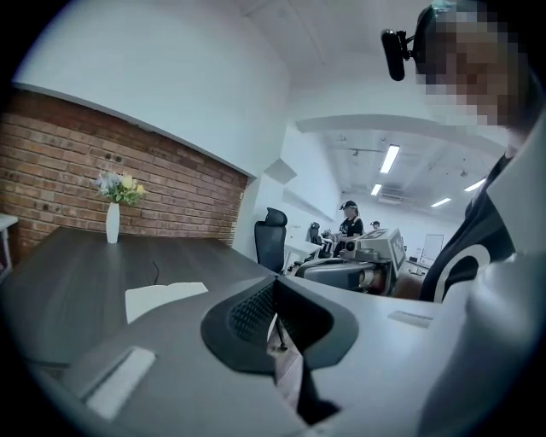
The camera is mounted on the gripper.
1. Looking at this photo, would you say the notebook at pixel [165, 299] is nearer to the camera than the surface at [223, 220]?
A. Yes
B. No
A
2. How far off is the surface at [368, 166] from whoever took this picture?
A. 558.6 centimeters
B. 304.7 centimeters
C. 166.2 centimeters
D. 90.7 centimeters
B
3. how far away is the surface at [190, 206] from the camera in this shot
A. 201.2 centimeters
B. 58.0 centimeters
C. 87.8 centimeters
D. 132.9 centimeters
C
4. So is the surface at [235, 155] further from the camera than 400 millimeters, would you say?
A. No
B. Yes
B
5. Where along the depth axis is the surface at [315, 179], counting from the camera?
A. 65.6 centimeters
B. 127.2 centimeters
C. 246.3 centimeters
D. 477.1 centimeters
C
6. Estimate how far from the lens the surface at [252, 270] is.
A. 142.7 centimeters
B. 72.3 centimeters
B
